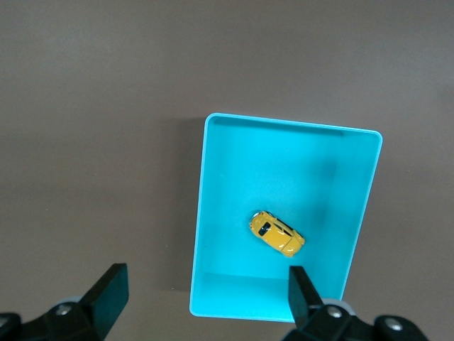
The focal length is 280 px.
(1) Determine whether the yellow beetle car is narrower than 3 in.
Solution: yes
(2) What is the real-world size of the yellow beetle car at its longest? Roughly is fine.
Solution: 4 in
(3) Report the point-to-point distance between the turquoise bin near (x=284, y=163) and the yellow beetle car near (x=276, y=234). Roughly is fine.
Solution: 5 in
